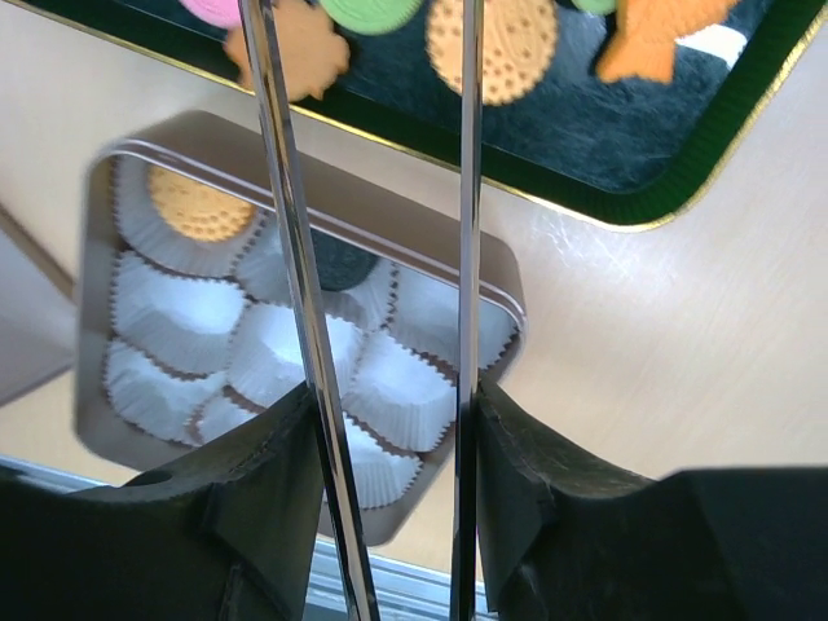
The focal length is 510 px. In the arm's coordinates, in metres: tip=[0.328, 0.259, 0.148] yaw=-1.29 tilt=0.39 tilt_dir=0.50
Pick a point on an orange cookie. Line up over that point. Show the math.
Orange cookie: at (519, 26)
Spot straight below the gripper: (426, 243)
Error right in the image ≈ 0.036 m
Error up in the image ≈ 0.092 m
Image right, in the arm's axes = (cos(yaw), sin(yaw)) = (cos(-1.29), sin(-1.29)) = (0.277, -0.961)
Image up, in the arm's axes = (-sin(yaw), cos(yaw)) = (0.961, 0.277)
Move = error right × image right + error up × image up = 0.036 × (0.277, -0.961) + 0.092 × (0.961, 0.277) = (0.098, -0.009) m
New position = tip + move = (0.328, 0.259) + (0.098, -0.009) = (0.426, 0.250) m
Length of the move = √(0.098² + (-0.009)²) = 0.098 m
Lined up to begin with (within 0.02 m)? 0.098 ≥ 0.02, so no
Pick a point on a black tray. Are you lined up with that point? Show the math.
Black tray: at (625, 152)
Spot straight below the gripper: (426, 243)
Error right in the image ≈ 0.086 m
Error up in the image ≈ 0.045 m
Image right, in the arm's axes = (cos(yaw), sin(yaw)) = (cos(-1.29), sin(-1.29)) = (0.277, -0.961)
Image up, in the arm's axes = (-sin(yaw), cos(yaw)) = (0.961, 0.277)
Move = error right × image right + error up × image up = 0.086 × (0.277, -0.961) + 0.045 × (0.961, 0.277) = (0.067, -0.070) m
New position = tip + move = (0.328, 0.259) + (0.067, -0.070) = (0.395, 0.189) m
Length of the move = √(0.067² + (-0.070)²) = 0.097 m
Lined up (within 0.02 m)? 0.097 ≥ 0.02, so no
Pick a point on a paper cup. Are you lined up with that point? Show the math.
Paper cup: at (159, 401)
Spot straight below the gripper: (426, 243)
Error right in the image ≈ -0.158 m
Error up in the image ≈ -0.099 m
Image right, in the arm's axes = (cos(yaw), sin(yaw)) = (cos(-1.29), sin(-1.29)) = (0.277, -0.961)
Image up, in the arm's axes = (-sin(yaw), cos(yaw)) = (0.961, 0.277)
Move = error right × image right + error up × image up = -0.158 × (0.277, -0.961) + (-0.099) × (0.961, 0.277) = (-0.139, 0.124) m
New position = tip + move = (0.328, 0.259) + (-0.139, 0.124) = (0.189, 0.383) m
Length of the move = √((-0.139)² + 0.124²) = 0.186 m
Lined up (within 0.02 m)? 0.186 ≥ 0.02, so no
